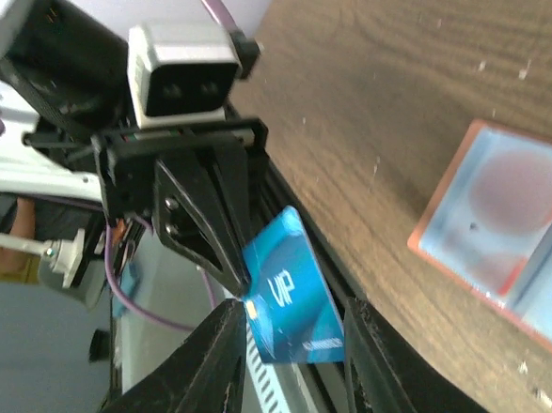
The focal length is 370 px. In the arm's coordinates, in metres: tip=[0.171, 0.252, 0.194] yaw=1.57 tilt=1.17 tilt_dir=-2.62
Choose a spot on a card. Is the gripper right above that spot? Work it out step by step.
Card: pixel (294, 321)
Where the gripper would land: (546, 351)
Offset right in the image ≈ -0.042 m
Offset up in the image ≈ 0.008 m
Image right, in the arm's axes = (cos(yaw), sin(yaw)) = (cos(1.57), sin(1.57)) = (0.001, 1.000)
Image up, in the arm's axes = (-sin(yaw), cos(yaw)) = (-1.000, 0.001)
Move = offset right × image right + offset up × image up = -0.042 × (0.001, 1.000) + 0.008 × (-1.000, 0.001) = (-0.008, -0.042) m
Goal = tip + move = (0.171, 0.252) + (-0.008, -0.042) = (0.163, 0.210) m
Distance to move = √((-0.008)² + (-0.042)²) = 0.043 m
Lined up (within 0.02 m)? 0.043 ≥ 0.02, so no
